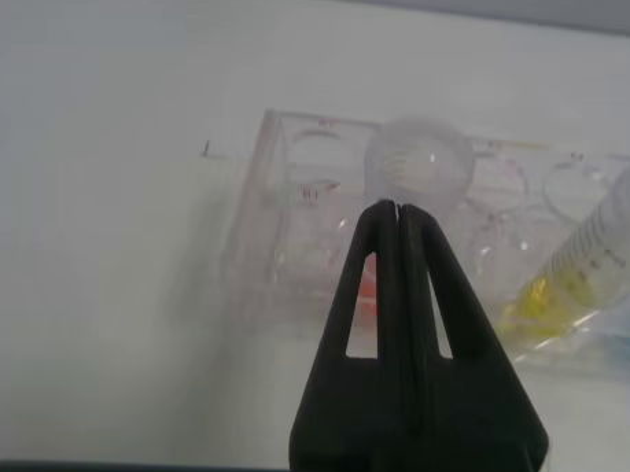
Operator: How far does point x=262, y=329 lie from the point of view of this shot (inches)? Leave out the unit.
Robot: 9.0
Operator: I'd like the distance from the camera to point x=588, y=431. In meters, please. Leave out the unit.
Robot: 0.192
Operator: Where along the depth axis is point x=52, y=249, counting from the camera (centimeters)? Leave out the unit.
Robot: 26.2
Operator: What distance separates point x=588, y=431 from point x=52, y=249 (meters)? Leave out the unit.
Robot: 0.292
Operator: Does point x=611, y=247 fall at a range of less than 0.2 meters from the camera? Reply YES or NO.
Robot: YES.
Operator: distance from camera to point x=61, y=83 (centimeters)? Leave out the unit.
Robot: 32.3
